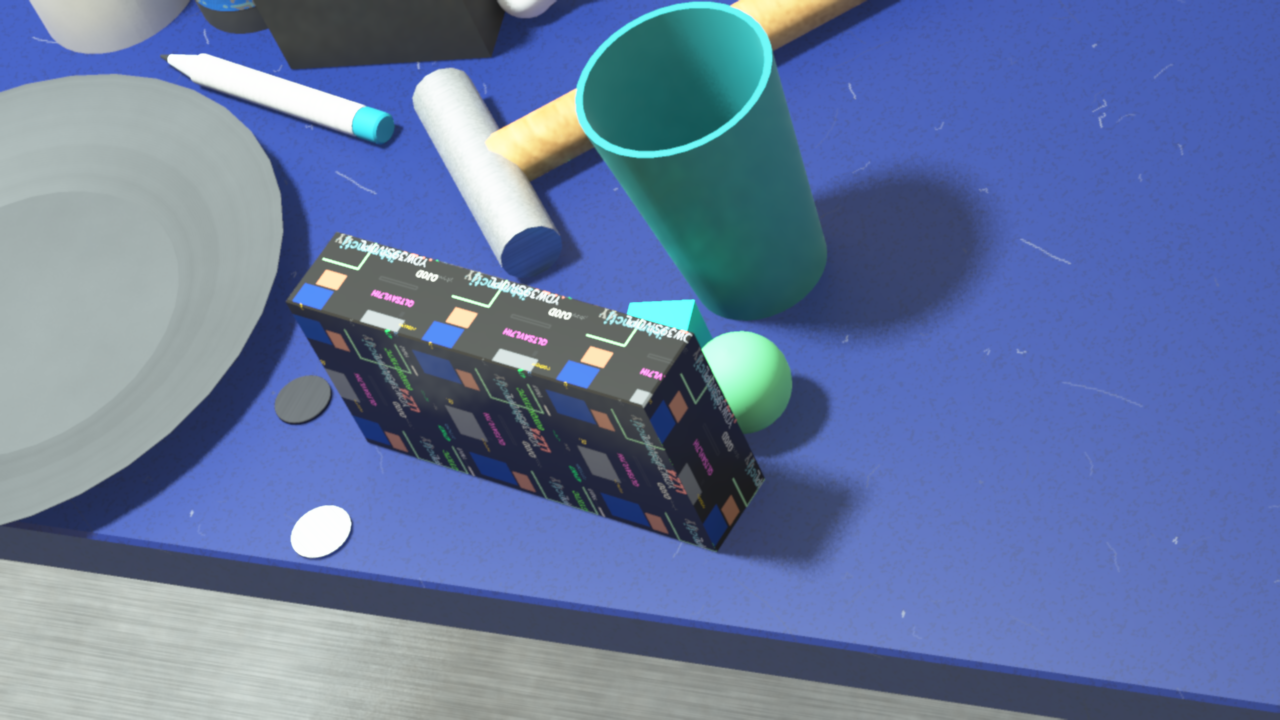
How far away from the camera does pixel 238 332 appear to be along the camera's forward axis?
193.4 centimetres

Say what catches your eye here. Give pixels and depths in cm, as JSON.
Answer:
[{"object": "coin", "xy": [303, 400], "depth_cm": 192.1}, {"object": "cup", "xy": [722, 180], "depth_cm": 179.9}]

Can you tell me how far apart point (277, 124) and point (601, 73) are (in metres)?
0.248

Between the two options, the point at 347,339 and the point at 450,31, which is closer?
the point at 347,339

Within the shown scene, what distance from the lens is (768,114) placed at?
5.897 ft

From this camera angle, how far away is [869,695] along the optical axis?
264.4 centimetres

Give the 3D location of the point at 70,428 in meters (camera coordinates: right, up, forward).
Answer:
(-0.236, -0.028, 1.951)

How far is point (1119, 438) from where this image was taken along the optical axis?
177.4cm

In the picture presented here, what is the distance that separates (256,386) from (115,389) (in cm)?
6.3

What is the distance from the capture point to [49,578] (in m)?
2.905

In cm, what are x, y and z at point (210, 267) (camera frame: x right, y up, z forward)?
(-18.0, 3.9, 197.8)

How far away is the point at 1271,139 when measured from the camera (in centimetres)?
184.5

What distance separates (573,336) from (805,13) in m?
0.242

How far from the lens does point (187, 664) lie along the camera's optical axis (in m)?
2.824

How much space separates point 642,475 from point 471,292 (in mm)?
97

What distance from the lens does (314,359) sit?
1.937 metres

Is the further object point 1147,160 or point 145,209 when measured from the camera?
point 145,209

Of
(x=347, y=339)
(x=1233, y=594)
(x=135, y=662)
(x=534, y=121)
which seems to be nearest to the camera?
(x=1233, y=594)
